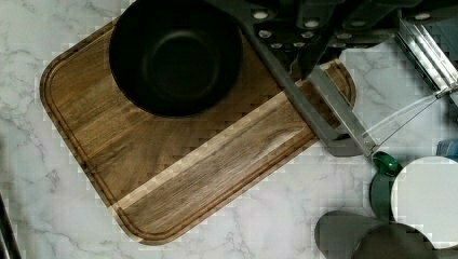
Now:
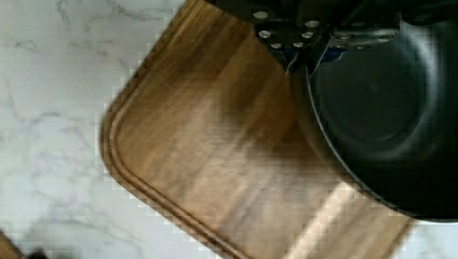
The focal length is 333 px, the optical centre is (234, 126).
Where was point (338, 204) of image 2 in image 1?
[176, 172]
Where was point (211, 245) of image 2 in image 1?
[83, 167]
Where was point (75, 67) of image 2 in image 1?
[49, 29]
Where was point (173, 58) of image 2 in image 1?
[105, 42]
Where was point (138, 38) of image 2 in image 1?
[93, 24]
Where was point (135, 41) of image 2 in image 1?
[90, 25]
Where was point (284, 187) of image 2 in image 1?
[144, 147]
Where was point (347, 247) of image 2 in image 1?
[171, 203]
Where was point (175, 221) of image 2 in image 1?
[67, 142]
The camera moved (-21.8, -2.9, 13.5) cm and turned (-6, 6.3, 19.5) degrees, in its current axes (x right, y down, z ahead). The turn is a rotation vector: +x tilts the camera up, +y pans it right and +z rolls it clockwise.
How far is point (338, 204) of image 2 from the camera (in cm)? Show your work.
Match in image 1: (176, 172)
Lens distortion: small
With the camera's turn undone = (176, 172) rotated by (6, -6.3, -19.5) degrees = (152, 161)
Shift in x = 152 − 338 = -186 px
Pixels from centre = 152 − 234 = -82 px
Depth = (focal length × move right − pixels from centre × move ahead) ÷ shift = (333 × (-21.8) − (-82) × 13.5) ÷ (-186) = (-7259.4 − (-1107)) ÷ (-186) = -6152.4 ÷ (-186) = 33.1 cm
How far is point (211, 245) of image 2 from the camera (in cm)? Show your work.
Match in image 1: (83, 167)
Lens distortion: small
With the camera's turn undone = (83, 167) rotated by (6, -6.3, -19.5) degrees = (58, 190)
Shift in x = 58 − 211 = -153 px
Pixels from centre = 58 − 234 = -176 px
Depth = (focal length × move right − pixels from centre × move ahead) ÷ shift = (333 × (-21.8) − (-176) × 13.5) ÷ (-153) = (-7259.4 − (-2376)) ÷ (-153) = -4883.4 ÷ (-153) = 31.9 cm
